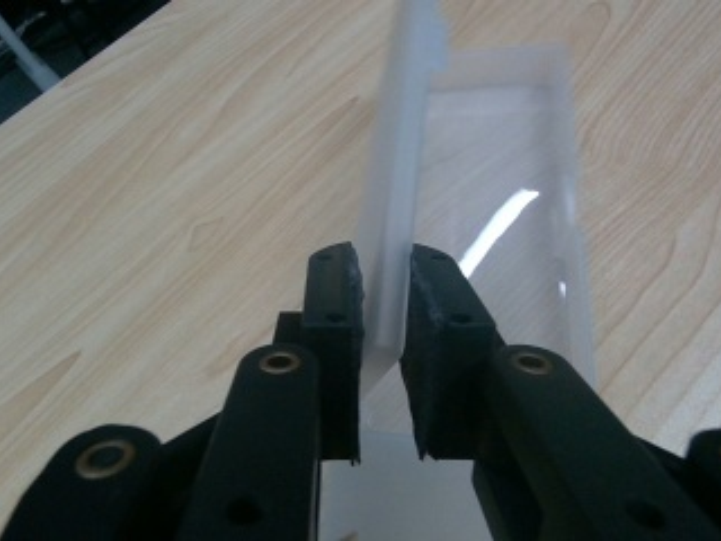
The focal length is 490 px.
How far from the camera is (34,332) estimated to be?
0.210 metres

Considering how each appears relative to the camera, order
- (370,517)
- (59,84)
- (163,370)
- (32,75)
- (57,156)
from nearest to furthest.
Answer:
(370,517), (163,370), (57,156), (59,84), (32,75)

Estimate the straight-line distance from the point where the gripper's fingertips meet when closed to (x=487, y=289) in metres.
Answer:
0.080

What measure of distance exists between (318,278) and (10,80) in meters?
1.788

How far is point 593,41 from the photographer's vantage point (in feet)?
0.769

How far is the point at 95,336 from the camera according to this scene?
20.3 centimetres

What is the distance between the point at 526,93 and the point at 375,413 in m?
0.158

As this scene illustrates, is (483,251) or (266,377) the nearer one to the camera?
(266,377)

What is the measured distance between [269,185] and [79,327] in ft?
0.345

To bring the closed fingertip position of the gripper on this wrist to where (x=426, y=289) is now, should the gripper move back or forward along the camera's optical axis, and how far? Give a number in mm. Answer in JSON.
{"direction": "back", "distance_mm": 25}

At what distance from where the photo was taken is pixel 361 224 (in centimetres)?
19.6

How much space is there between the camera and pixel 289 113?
0.250 meters

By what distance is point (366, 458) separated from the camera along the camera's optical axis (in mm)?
159

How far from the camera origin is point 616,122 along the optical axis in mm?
209

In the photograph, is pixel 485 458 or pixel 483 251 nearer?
pixel 485 458

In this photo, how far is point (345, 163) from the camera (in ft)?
0.738

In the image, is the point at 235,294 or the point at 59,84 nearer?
the point at 235,294

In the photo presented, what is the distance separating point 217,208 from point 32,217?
0.360 ft

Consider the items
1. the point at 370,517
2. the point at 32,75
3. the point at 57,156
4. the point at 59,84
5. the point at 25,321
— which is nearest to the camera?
the point at 370,517

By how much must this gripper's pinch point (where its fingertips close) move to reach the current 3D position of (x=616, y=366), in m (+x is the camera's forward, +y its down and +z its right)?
(0.046, 0.023, 0.078)

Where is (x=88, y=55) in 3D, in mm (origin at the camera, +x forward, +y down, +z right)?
(1138, -521, -657)

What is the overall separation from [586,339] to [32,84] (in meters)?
1.690

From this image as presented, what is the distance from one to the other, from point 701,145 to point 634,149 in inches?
0.91

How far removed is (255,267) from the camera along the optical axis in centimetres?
20.6

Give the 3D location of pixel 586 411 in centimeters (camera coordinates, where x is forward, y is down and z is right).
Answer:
(6.3, 1.8, 2.9)

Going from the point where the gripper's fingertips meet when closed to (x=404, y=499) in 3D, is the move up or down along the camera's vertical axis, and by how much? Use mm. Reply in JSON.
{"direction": "down", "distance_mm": 63}

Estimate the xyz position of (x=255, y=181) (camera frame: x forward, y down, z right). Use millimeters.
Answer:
(231, -42, -50)
